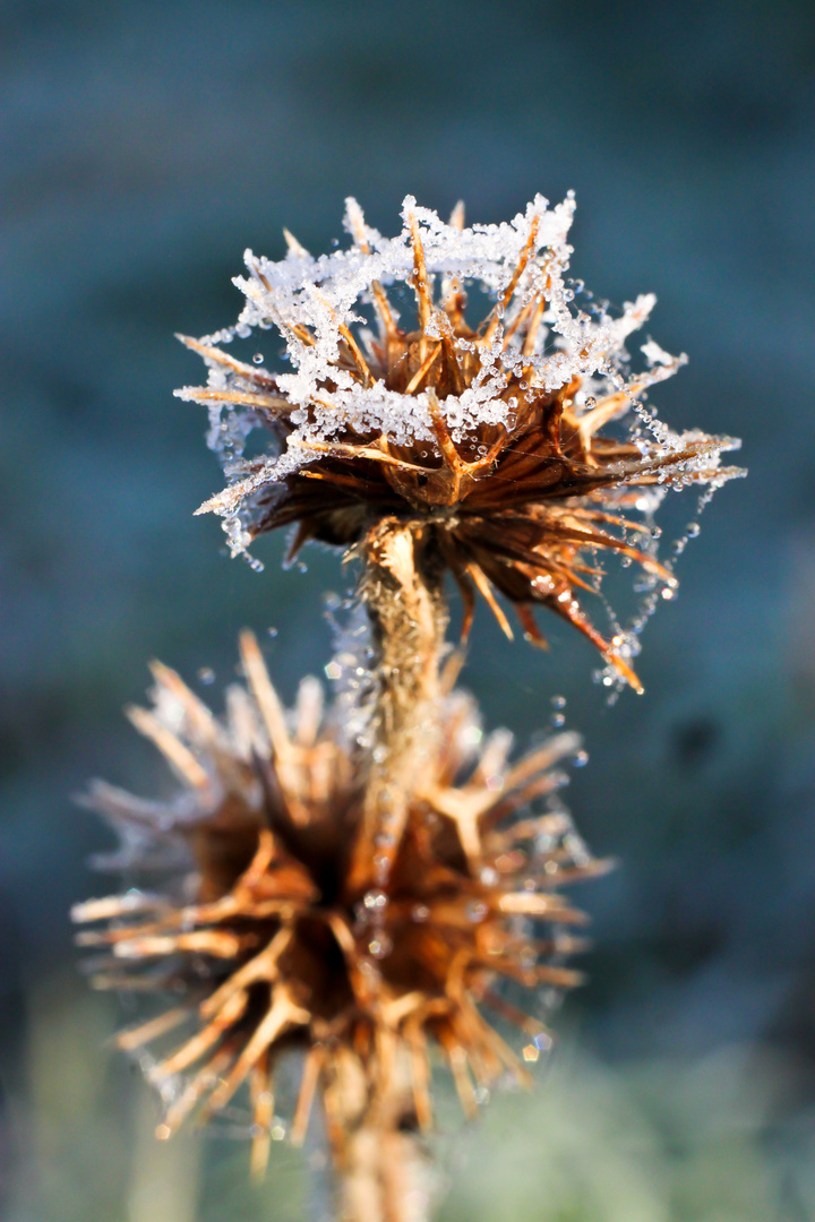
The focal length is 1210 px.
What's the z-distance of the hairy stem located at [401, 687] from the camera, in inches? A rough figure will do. Approximately 3 in.
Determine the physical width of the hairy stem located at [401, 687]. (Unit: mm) It measures about 3 mm.
